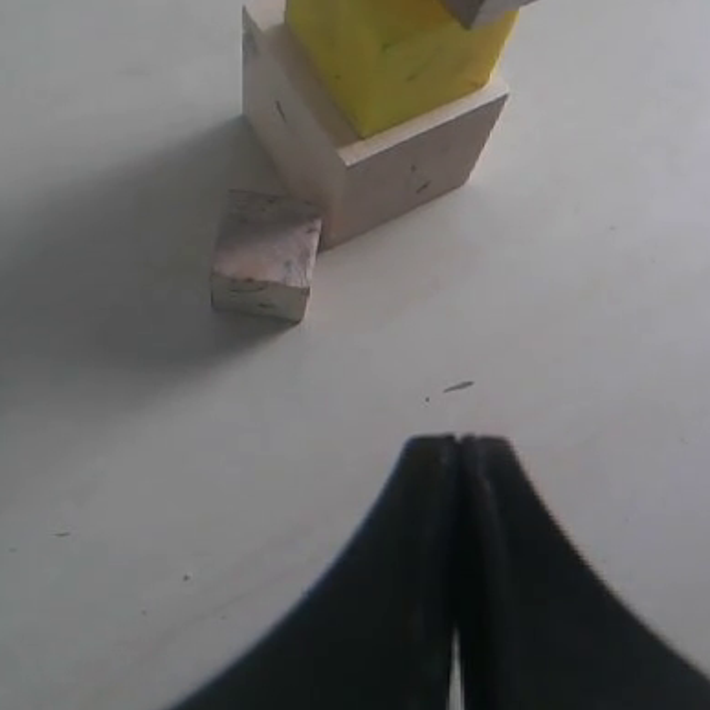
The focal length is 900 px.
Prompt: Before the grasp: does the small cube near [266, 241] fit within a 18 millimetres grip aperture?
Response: no

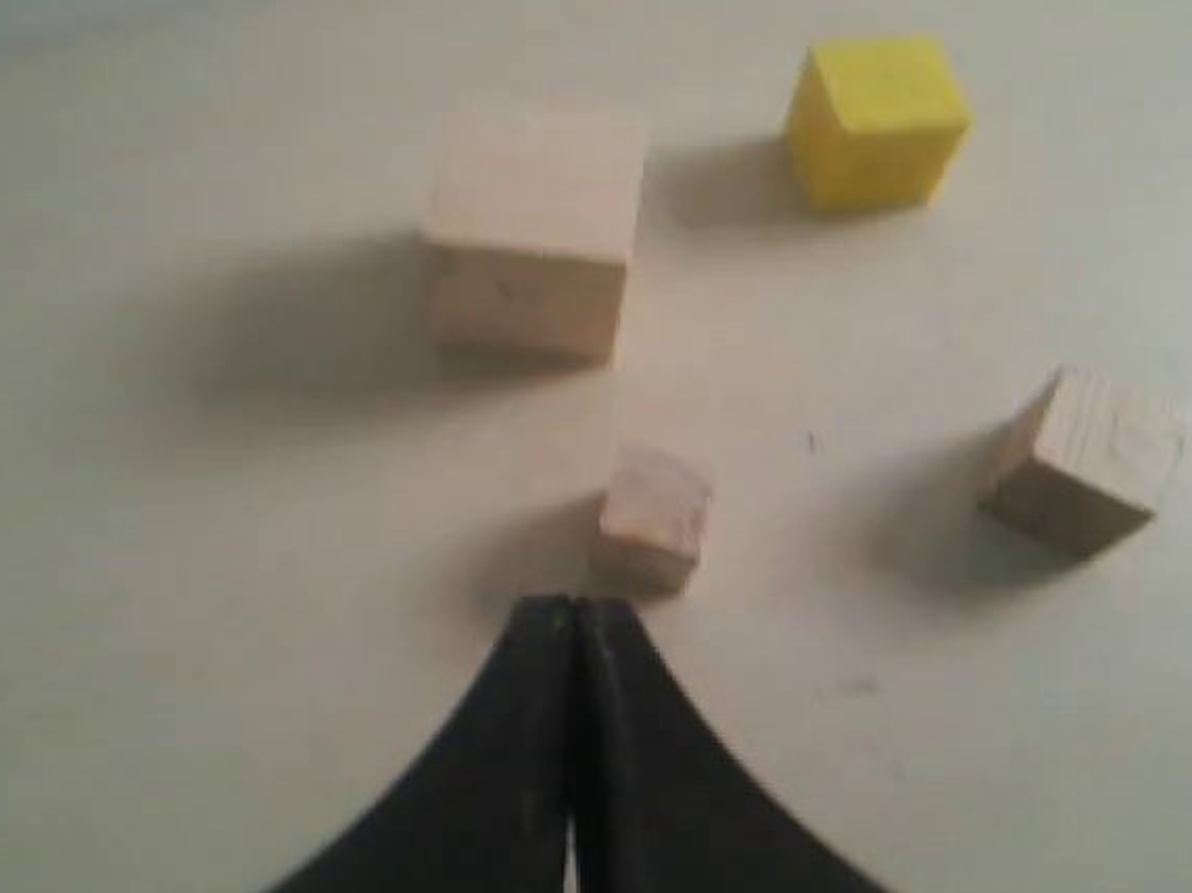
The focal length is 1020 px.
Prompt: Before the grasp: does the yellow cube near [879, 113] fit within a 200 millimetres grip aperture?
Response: yes

